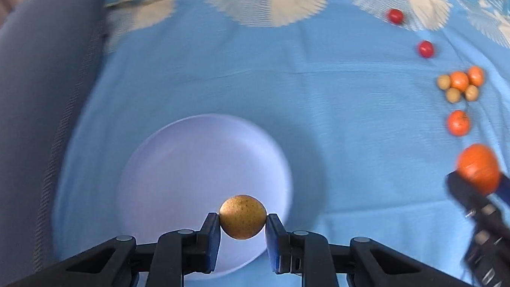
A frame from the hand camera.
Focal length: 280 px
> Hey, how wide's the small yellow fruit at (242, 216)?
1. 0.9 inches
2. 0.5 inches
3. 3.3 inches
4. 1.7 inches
1
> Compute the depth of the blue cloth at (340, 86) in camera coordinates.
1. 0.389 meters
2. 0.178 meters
1
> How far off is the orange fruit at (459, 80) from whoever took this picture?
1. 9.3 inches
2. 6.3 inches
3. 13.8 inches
3
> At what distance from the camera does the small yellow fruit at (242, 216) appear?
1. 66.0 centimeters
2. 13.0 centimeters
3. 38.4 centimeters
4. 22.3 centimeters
2
